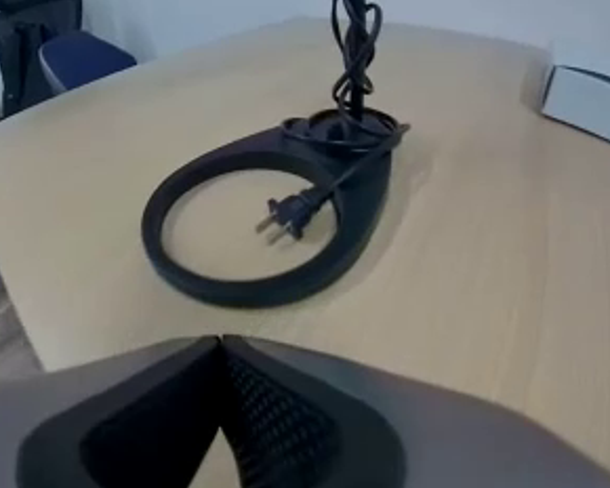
### camera to the point at <339, 184> distance pls
210mm

### Depth estimate for the point at <259, 85>, please.
400mm

### What distance separates the point at <47, 118> from the camera?
347mm

### Which one's further back, the point at <489, 89> or the point at <150, 333>?
The point at <489, 89>

### Give the 3D distance separating the point at <489, 89> and the point at <259, 85>.
320mm

### Check which of the point at <245, 245> and the point at <59, 43> is farther from the camera.
The point at <59, 43>

### Tell me how far it is between the point at <150, 333> and the point at <59, 43>.
1085mm

